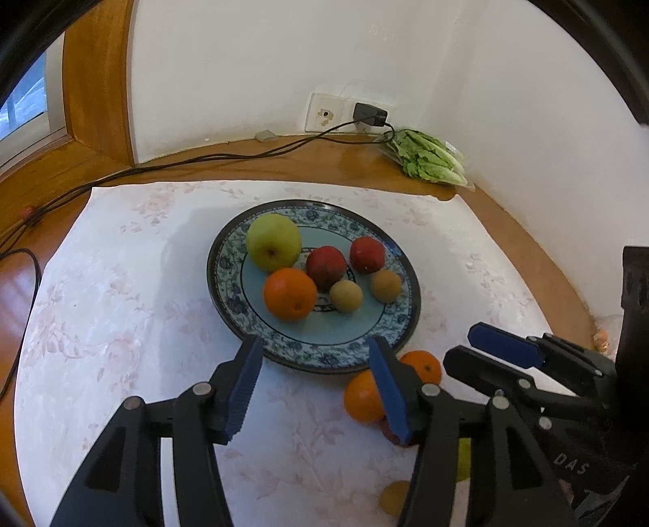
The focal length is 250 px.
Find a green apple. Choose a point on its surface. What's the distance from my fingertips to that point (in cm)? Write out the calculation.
Where the fingertips would meet: pixel (313, 341), depth ~ 13.1 cm
Green apple: pixel (273, 242), depth ~ 17.2 cm
Forward = object depth - fingertip depth = 17.2 - 13.1 = 4.1 cm
Right of the fingertips ~ -2.8 cm
Down from the fingertips ~ -5.9 cm
Distance = sqrt(forward**2 + right**2 + down**2) = sqrt(4.1**2 + (-2.8)**2 + (-5.9)**2) = 7.7 cm
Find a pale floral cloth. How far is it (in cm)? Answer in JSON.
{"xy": [121, 324], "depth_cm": 14.0}
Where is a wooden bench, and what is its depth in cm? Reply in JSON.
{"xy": [333, 158], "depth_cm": 39.7}
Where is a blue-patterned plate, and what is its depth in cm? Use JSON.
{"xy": [227, 279], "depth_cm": 17.8}
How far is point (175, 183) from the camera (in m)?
0.265
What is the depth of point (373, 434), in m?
0.137
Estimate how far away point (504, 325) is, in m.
0.224
